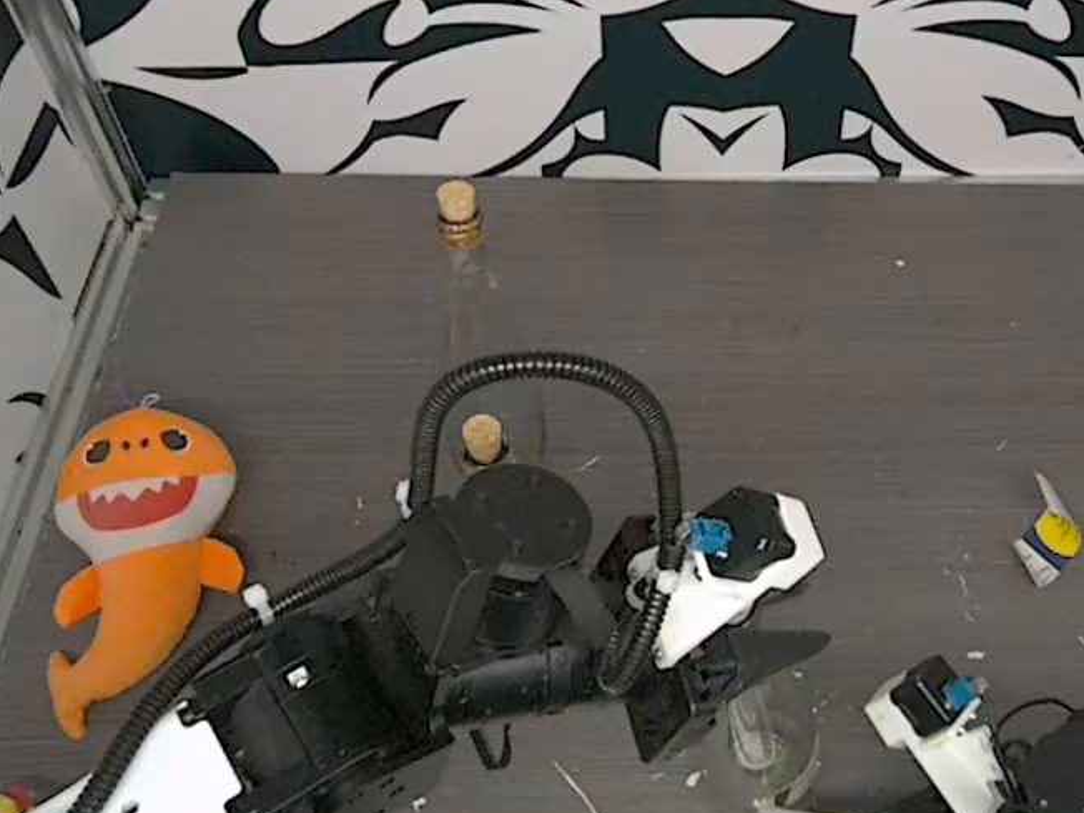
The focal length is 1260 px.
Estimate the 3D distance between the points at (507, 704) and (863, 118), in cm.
80.7
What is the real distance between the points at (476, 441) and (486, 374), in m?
0.28
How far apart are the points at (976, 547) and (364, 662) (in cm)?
58.4
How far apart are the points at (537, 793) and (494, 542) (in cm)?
45.3
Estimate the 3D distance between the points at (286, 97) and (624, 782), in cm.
69.6
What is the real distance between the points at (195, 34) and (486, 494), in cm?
79.6
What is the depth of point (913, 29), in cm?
114.0
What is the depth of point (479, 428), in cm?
72.9
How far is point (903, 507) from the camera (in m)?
1.01
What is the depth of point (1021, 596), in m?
0.96
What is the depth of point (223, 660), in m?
0.51
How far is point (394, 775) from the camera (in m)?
0.49
